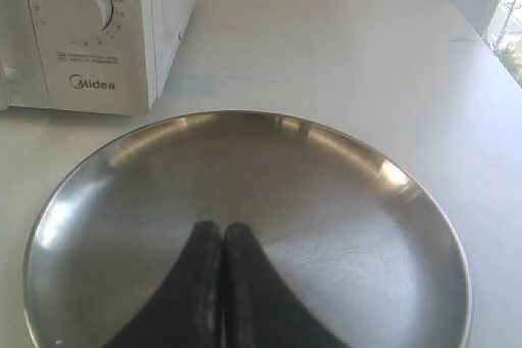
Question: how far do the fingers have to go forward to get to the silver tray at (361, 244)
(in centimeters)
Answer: It's 16.5 centimeters.

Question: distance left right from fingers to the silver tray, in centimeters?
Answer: About 8.8 centimeters right, I think.

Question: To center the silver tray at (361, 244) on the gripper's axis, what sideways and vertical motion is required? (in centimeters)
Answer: Go 8.8 centimeters right and 10.3 centimeters down.

